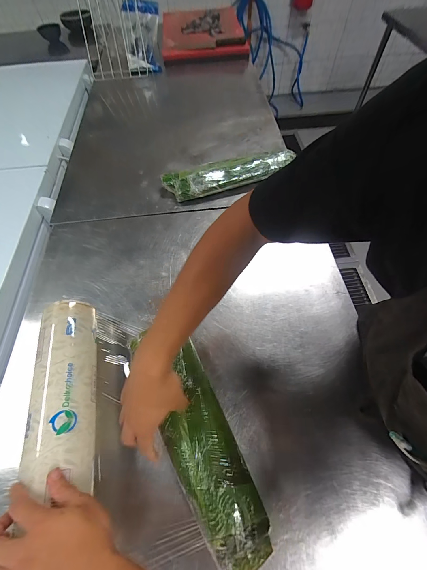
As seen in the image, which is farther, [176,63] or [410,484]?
[176,63]

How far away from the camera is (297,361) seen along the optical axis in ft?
1.54

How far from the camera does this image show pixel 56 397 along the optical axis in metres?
0.37

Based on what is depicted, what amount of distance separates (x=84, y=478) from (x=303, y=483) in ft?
1.04

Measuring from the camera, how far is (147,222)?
67.2 centimetres

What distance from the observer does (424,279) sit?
31.1 cm

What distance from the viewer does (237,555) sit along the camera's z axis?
29.6cm

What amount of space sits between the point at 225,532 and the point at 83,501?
6.85 inches

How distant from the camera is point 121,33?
47.52 inches

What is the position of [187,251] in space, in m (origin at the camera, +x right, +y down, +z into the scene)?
(-0.063, -0.081, 0.612)

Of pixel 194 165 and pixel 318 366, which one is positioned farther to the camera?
pixel 194 165

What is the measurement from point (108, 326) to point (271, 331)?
318 mm

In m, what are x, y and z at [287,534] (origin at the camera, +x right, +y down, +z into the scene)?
(0.103, 0.349, 0.352)

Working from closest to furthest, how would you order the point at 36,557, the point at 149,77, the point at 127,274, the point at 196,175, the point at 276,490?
1. the point at 36,557
2. the point at 276,490
3. the point at 127,274
4. the point at 196,175
5. the point at 149,77

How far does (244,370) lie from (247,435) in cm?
10.3

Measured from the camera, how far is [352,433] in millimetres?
408

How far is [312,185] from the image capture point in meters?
0.29

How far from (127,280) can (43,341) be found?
209 mm

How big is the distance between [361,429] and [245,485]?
214mm

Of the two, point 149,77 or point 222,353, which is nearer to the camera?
point 222,353

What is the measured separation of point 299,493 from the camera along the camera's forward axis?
372 mm

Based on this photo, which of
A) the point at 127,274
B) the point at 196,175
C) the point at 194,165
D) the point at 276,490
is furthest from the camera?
the point at 194,165

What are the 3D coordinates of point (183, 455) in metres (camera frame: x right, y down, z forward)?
(-0.043, 0.243, 0.359)
